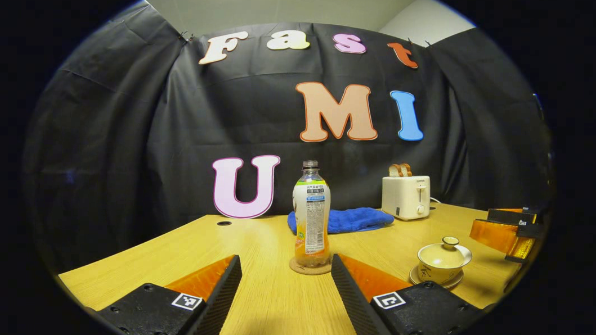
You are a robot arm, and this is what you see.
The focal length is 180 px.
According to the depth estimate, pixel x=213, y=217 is 65.7 cm from the camera.
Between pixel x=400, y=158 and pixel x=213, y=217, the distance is 87.9 cm.
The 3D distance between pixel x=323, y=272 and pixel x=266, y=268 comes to 10.3 cm.
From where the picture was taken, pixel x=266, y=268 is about 27.1 cm away.
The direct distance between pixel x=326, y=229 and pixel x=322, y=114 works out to 59.1 cm.
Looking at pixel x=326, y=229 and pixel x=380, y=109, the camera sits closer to pixel x=326, y=229.
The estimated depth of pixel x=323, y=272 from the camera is 25.0 cm.
